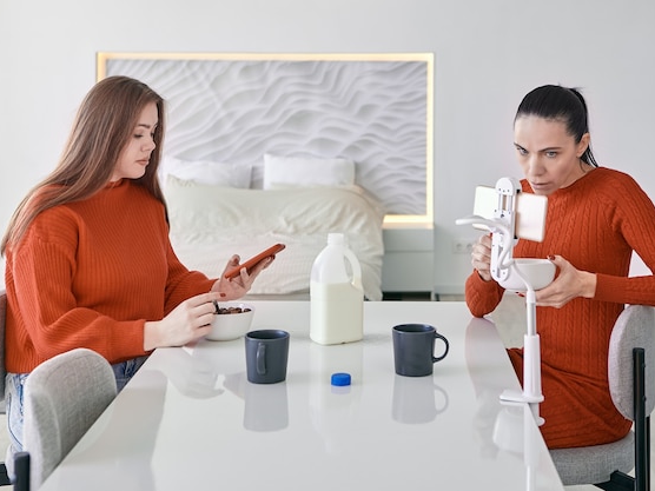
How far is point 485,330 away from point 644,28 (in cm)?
434

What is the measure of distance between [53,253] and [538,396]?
993 mm

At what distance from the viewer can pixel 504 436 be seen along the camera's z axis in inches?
46.5

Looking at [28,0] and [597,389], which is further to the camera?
[28,0]

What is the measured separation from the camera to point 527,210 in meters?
1.38

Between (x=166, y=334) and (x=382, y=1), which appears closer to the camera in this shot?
(x=166, y=334)

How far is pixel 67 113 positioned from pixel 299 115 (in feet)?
5.04

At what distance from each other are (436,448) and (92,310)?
2.98 feet

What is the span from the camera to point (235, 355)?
5.34 ft

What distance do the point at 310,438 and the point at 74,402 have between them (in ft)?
1.23

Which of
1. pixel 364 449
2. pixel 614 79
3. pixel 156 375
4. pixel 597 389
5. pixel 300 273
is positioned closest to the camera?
pixel 364 449

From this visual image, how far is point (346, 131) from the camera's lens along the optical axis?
18.8 ft

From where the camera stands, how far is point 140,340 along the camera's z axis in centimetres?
169

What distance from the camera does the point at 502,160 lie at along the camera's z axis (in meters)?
5.62

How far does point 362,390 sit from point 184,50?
184 inches

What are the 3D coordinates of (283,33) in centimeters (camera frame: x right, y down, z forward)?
(-29, -140, 568)

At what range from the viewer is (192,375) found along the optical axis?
149 cm

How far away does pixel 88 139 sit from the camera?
6.27 feet

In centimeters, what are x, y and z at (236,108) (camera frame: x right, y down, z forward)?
(-61, -91, 576)

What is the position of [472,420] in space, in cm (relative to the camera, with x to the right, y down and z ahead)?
(21, 26, 125)

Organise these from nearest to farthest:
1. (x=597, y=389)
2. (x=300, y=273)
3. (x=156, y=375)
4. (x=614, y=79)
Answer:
(x=156, y=375) → (x=597, y=389) → (x=300, y=273) → (x=614, y=79)

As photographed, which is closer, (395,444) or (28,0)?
(395,444)

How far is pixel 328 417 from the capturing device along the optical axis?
125 centimetres
